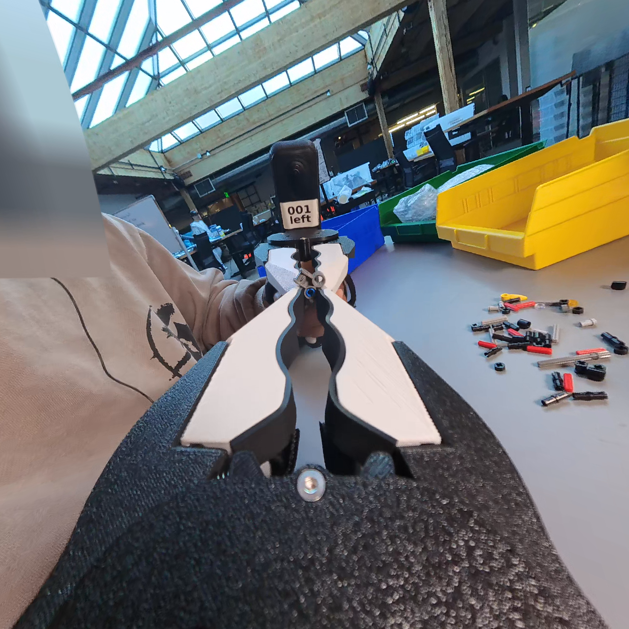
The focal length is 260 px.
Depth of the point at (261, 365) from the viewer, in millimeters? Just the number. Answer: 84
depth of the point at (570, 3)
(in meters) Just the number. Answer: 3.562
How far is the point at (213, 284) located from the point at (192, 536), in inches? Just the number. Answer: 17.1
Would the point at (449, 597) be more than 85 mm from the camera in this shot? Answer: no
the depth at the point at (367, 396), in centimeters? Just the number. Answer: 7.5
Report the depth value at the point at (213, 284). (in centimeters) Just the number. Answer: 44.2
